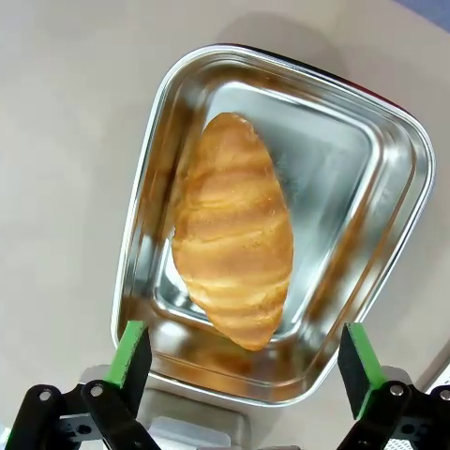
Q: Would you mind estimating how wide the croissant located at (232, 267) is?
1. 31 mm 2. 63 mm
A: 2
